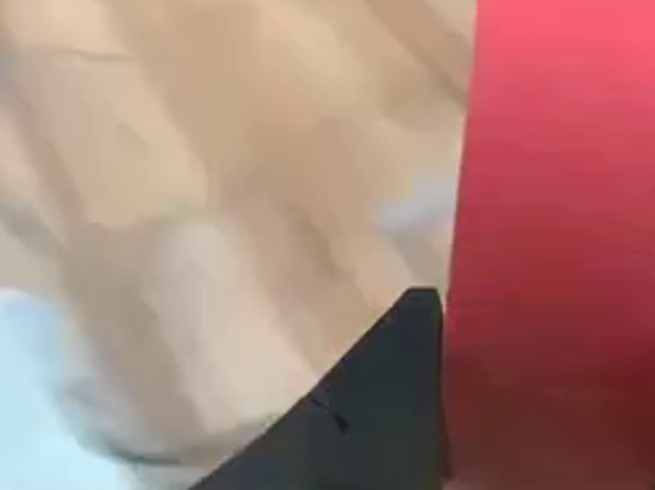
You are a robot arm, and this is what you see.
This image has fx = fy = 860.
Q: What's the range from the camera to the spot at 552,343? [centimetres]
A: It's 8.6 centimetres away.
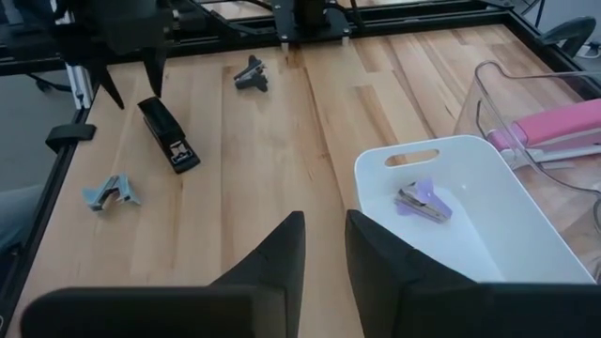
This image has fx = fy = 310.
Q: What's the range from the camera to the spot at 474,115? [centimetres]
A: It's 32.6 centimetres away.
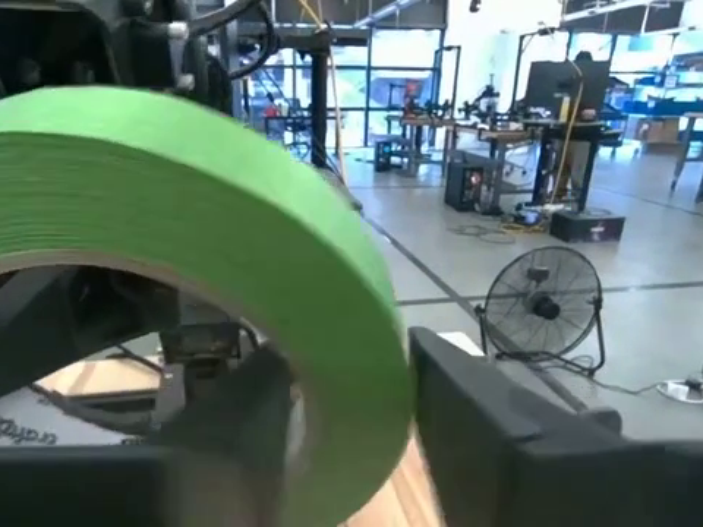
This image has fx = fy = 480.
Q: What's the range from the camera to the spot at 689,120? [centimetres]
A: It's 553.6 centimetres away.
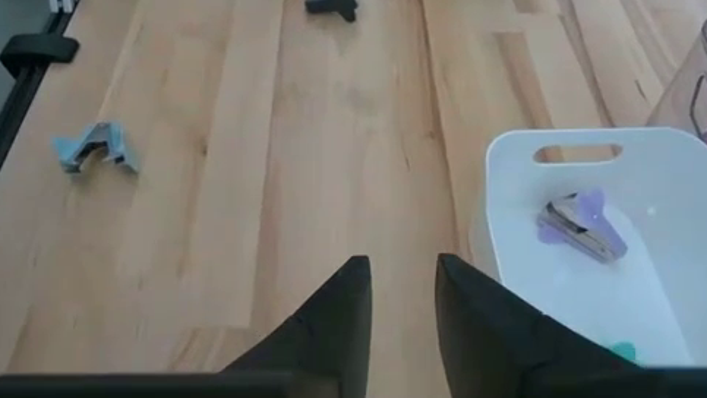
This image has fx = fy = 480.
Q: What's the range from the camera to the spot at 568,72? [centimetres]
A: It's 42.2 centimetres away.
